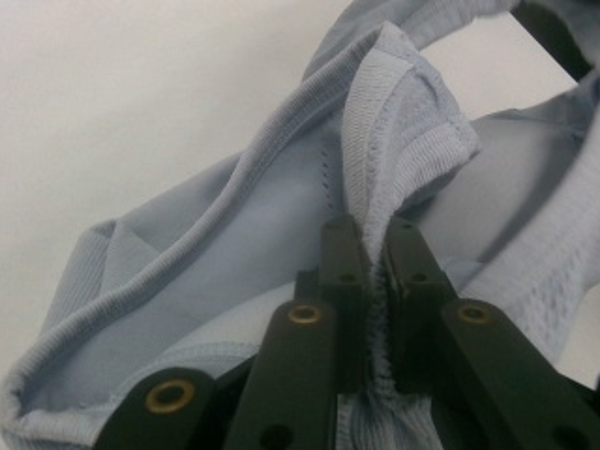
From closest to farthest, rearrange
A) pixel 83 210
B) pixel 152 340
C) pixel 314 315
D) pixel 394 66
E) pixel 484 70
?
1. pixel 314 315
2. pixel 394 66
3. pixel 152 340
4. pixel 83 210
5. pixel 484 70

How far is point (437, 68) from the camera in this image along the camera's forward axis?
33.9 cm

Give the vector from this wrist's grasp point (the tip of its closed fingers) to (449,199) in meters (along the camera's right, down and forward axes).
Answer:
(0.046, -0.018, 0.055)

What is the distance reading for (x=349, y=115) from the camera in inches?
5.32

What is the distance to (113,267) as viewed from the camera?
17.5 centimetres

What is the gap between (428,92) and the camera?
146 millimetres

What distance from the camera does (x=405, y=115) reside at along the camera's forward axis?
0.137 metres

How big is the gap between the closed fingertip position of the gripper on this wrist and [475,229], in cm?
7.5

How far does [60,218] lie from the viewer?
179mm

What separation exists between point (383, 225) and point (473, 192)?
79mm

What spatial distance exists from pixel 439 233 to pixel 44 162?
0.574 feet

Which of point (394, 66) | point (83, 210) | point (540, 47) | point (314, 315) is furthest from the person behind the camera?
point (540, 47)

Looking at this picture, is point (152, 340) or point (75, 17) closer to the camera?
point (152, 340)

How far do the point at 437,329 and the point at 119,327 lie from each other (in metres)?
0.131

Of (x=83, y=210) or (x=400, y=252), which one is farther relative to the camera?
(x=83, y=210)

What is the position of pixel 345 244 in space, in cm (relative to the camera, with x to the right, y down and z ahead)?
(1.1, 0.5, 9.6)

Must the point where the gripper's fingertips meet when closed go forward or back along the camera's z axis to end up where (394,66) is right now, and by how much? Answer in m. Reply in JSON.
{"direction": "forward", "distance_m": 0.023}

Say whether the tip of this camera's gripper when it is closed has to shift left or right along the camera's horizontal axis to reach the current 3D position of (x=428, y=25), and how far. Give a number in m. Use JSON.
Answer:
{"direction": "right", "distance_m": 0.038}

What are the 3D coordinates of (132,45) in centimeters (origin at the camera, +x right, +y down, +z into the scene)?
(-9.2, -9.9, 23.0)

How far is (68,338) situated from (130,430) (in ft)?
0.362

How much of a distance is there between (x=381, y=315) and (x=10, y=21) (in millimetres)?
234

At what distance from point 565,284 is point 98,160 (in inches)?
7.85

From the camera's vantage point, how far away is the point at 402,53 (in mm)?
139

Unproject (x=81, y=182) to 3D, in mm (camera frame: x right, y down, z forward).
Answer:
(-98, -19, 189)

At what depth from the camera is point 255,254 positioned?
170mm

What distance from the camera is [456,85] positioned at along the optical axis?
0.340 metres

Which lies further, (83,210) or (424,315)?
(83,210)
